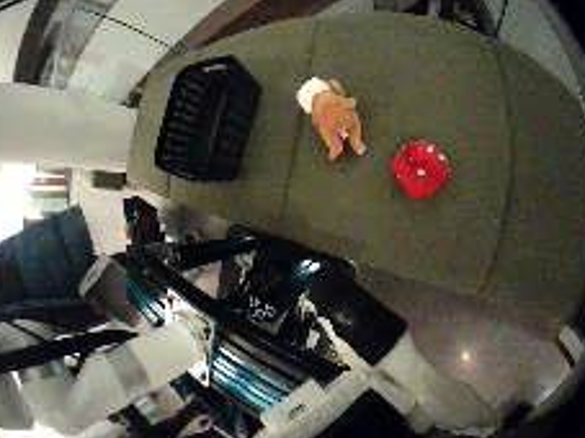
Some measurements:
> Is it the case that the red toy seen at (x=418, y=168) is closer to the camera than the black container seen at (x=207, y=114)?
yes
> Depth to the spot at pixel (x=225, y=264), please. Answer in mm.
Around 771 millimetres.
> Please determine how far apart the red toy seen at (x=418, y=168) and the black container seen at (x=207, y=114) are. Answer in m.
About 0.694 metres.
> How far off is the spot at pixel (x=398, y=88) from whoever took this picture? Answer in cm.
38.7 centimetres, roughly.
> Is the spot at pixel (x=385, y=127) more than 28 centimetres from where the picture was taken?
yes
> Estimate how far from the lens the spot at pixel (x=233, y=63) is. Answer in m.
Somewhere near 0.432 metres.
